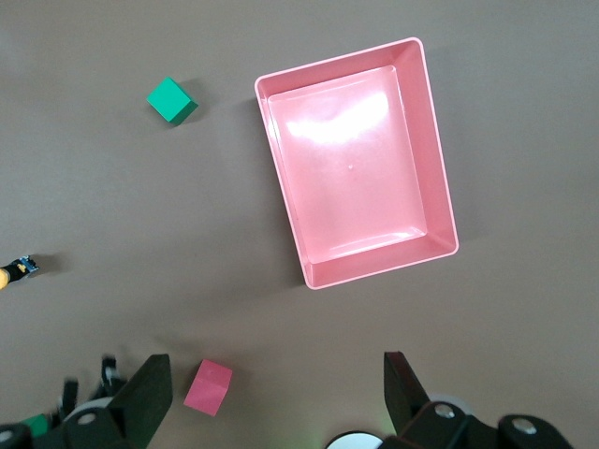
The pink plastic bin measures 25.9 centimetres across.
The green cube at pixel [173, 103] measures 6.0 centimetres across.
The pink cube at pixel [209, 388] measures 5.9 centimetres across.
